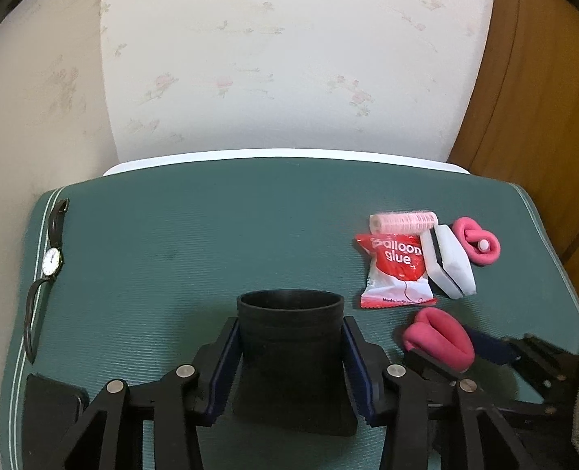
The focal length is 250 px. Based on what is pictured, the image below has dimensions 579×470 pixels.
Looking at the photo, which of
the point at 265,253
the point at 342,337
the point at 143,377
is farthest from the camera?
the point at 265,253

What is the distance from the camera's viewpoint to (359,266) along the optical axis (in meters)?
0.20

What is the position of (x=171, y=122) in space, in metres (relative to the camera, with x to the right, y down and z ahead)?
(-0.229, -0.224, 0.418)

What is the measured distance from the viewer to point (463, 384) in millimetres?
57

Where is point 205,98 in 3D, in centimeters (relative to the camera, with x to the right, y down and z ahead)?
(-15.7, -25.8, 40.2)

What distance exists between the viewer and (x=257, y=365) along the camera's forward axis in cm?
9.2

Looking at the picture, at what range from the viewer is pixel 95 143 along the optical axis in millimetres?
334

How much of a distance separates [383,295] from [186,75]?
463mm

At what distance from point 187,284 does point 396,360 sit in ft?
0.54

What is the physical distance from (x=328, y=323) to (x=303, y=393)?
3.1cm

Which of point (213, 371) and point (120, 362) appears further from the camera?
point (120, 362)

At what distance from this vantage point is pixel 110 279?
0.567 ft

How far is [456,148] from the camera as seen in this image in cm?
53.7

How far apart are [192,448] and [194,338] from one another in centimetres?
11.4

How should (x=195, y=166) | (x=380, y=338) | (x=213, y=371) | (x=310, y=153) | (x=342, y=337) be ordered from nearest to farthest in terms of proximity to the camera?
(x=213, y=371)
(x=342, y=337)
(x=380, y=338)
(x=195, y=166)
(x=310, y=153)

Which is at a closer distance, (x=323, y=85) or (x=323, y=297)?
(x=323, y=297)

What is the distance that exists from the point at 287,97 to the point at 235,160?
0.26 meters

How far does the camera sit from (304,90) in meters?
0.43

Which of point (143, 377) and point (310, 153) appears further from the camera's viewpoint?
point (310, 153)

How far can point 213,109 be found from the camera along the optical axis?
0.42 m

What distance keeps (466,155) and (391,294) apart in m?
0.56

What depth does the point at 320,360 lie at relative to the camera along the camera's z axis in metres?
0.09

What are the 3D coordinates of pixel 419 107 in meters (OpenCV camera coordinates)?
(0.298, -0.303, 0.471)
